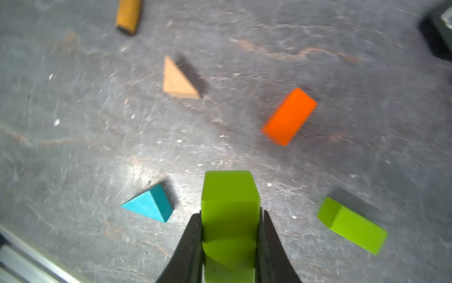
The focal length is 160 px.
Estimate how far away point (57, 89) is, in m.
0.22
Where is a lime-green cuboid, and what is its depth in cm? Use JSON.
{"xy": [229, 193], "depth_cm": 7.9}
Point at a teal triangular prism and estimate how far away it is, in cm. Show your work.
Position in the image: (149, 206)
Opposite edges: (140, 193), (156, 220)
Size in pixels = sqrt((156 - 140)**2 + (220 - 193)**2) = 31 px
Actual size ~ 3.5 cm
Depth = focal length * actual size / size in pixels = 160 * 3.5 / 31 = 18.1 cm
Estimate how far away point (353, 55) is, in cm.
21.6
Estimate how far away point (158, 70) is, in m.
0.22
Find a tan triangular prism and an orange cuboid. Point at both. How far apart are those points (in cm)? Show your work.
Tan triangular prism: at (178, 82), depth ~ 19.0 cm
Orange cuboid: at (289, 116), depth ~ 19.2 cm
Difference across the image ~ 13.9 cm
Depth difference = 19.2 - 19.0 = 0.2 cm
Distance = sqrt(difference across the image**2 + depth difference**2) = sqrt(13.9**2 + 0.2**2) = 13.9 cm
